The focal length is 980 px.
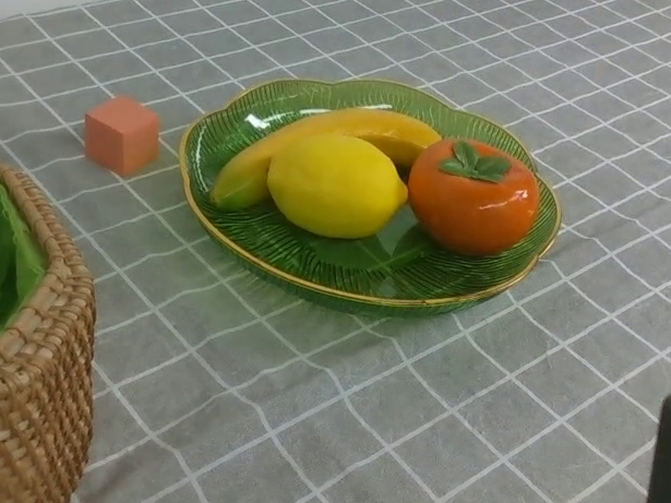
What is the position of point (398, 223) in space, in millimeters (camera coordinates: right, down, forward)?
(42, -19, 651)

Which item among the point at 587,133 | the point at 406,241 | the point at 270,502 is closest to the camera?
the point at 270,502

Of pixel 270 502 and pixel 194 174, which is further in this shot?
pixel 194 174

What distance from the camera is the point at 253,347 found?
0.576 m

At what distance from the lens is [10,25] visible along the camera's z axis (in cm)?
81.4

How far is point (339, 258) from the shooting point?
62.6 cm

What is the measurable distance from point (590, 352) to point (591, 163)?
0.224 meters

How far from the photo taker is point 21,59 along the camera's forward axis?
2.554ft

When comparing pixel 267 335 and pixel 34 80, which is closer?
pixel 267 335

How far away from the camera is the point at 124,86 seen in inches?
30.30

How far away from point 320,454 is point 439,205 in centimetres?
17.4

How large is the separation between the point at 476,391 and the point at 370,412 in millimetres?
68

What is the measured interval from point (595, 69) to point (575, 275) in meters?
0.322

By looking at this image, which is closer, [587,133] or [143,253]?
[143,253]

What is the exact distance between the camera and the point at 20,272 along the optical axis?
426mm

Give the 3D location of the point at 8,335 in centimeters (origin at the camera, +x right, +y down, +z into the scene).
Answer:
(-12.3, 3.2, 37.5)

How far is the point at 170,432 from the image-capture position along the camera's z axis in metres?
0.521

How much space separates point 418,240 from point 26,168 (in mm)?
268

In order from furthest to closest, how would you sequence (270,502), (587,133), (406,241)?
(587,133) > (406,241) > (270,502)

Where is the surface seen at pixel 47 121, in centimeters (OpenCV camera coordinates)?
(-21.0, -9.5, 71.9)

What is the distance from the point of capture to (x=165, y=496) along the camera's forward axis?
489 millimetres

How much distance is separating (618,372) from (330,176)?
8.44 inches

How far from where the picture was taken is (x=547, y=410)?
0.575m
